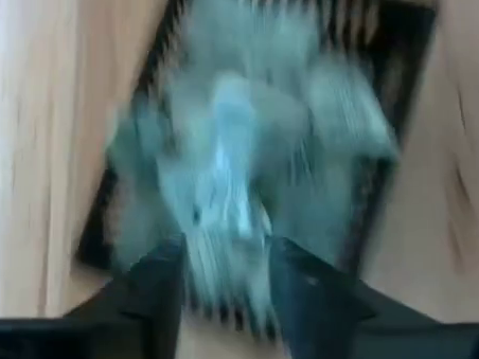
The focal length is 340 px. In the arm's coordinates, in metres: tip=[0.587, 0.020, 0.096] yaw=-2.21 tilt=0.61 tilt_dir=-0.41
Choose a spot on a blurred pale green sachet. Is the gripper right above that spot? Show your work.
Blurred pale green sachet: at (225, 207)
Where the gripper would land: (237, 258)
Gap right in the picture: about -0.004 m
Gap up in the picture: about 0.020 m
Picture right, in the arm's axes = (cos(yaw), sin(yaw)) = (cos(-2.21), sin(-2.21)) = (-0.597, -0.803)
Picture up, in the arm's axes = (-sin(yaw), cos(yaw)) = (0.803, -0.597)
Move = gap right * picture right + gap up * picture up = -0.004 * (-0.597, -0.803) + 0.020 * (0.803, -0.597) = (0.018, -0.009) m
Goal = tip + move = (0.587, 0.020) + (0.018, -0.009) = (0.605, 0.011) m
Length of the move = sqrt(0.018^2 + (-0.009)^2) = 0.02012 m
Lined up (within 0.02 m)? 0.02012 >= 0.02, so no
